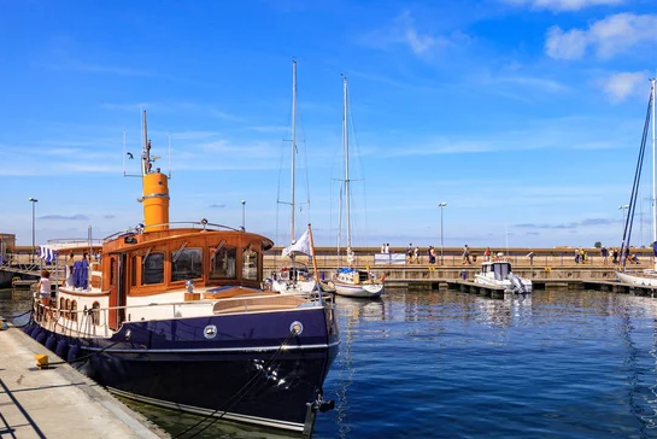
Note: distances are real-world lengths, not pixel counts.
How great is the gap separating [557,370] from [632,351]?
531 centimetres

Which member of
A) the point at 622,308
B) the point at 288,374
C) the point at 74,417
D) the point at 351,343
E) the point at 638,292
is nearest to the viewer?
the point at 74,417

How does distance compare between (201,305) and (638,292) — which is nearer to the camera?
(201,305)

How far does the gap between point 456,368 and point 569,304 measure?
23.9 m

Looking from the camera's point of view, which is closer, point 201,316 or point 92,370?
point 201,316

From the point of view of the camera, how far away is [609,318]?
32.1 metres

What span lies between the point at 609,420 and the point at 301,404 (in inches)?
288

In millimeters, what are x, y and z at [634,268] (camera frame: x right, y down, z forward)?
(31640, 5056, 61208)

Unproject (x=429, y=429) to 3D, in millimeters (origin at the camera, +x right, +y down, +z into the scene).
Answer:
(2296, 4774, 13454)

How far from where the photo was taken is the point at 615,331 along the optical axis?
27.7 m

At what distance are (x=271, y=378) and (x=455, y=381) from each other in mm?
7480

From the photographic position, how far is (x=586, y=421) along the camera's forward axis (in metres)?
13.8

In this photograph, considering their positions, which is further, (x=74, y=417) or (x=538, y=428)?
(x=538, y=428)

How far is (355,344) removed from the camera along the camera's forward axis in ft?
80.3

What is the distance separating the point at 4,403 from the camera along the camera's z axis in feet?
36.3

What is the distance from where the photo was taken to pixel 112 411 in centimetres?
1074

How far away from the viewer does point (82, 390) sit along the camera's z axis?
12.2 m

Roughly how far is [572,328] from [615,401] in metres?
13.7

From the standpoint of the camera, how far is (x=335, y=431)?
529 inches

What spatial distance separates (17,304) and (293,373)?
36178 mm

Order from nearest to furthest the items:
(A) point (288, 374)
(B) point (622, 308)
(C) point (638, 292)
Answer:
(A) point (288, 374)
(B) point (622, 308)
(C) point (638, 292)

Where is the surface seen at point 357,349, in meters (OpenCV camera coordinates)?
(1.14, 5.11, 23.36)

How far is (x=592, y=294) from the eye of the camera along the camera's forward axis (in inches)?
1873
